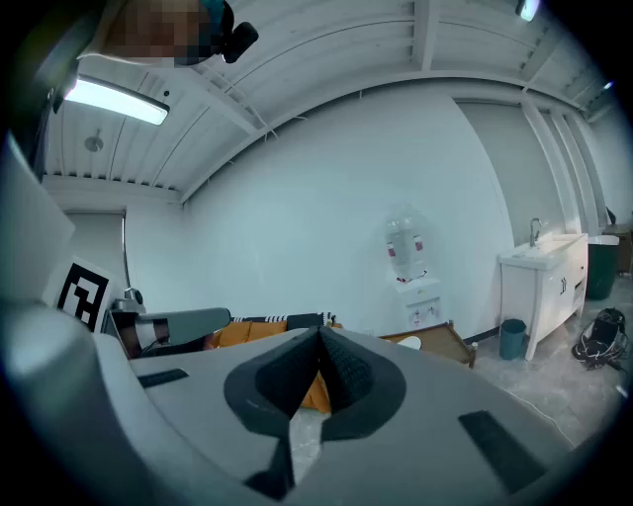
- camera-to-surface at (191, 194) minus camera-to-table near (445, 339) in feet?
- 5.0 ft behind.
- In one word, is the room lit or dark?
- Lit
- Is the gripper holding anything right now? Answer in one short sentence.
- No, the gripper doesn't appear to be holding anything.
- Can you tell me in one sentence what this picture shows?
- A wide fisheye view past a gripper shows a white-walled room with a water dispenser, a sink cabinet, some bins and furniture with orange cushions.
